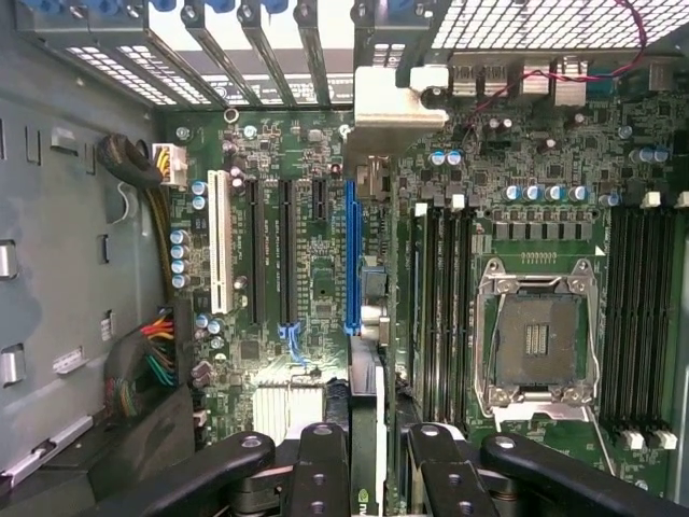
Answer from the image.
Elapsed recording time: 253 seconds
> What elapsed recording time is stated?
The stated elapsed recording time is 253 seconds.
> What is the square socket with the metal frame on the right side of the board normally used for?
It is normally used to hold a processor and connect it to the board.
> So how far away from us is the surface at column 76, row 325 in this picture? Tell me briefly.
18.8 cm.
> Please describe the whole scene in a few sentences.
A green circuit board fitted with expansion slots, memory slots and a processor socket lies inside a grey metal case. Bundles of coloured wires run along the left side, and metal slot covers and perforated panels line the top. Black gripper fingers extend into view from the bottom, around an upright part near the centre.
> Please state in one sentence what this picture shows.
The picture shows the interior of a computer case viewed from above, with a robotic gripper reaching in from the bottom edge.
> What's the range from the camera to the surface at column 623, row 313? Tell me briefly.
Depth: 26.3 cm.
